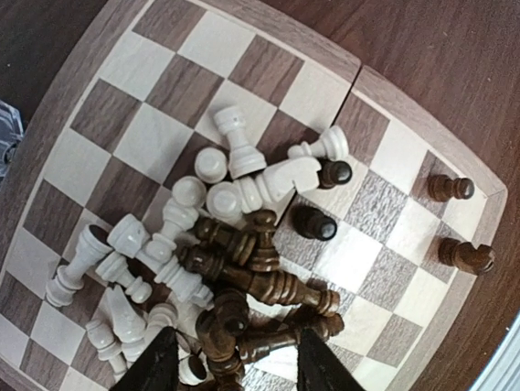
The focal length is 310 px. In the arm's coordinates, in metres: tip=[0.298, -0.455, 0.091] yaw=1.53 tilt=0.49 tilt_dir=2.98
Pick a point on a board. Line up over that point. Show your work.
Board: at (179, 46)
Going straight down, the gripper lands at: (235, 319)
Gap right in the image ≈ -0.027 m
Gap up in the image ≈ 0.127 m
Image right, in the arm's axes = (cos(yaw), sin(yaw)) = (cos(1.53), sin(1.53)) = (0.041, 0.999)
Image up, in the arm's axes = (-sin(yaw), cos(yaw)) = (-0.999, 0.041)
Move = gap right · image right + gap up · image up = -0.027 · (0.041, 0.999) + 0.127 · (-0.999, 0.041) = (-0.128, -0.022) m
New position = tip + move = (0.298, -0.455) + (-0.128, -0.022) = (0.170, -0.477) m
Length of the move = √((-0.128)² + (-0.022)²) = 0.130 m
Lined up before the move (within 0.02 m)? 0.130 ≥ 0.02, so no
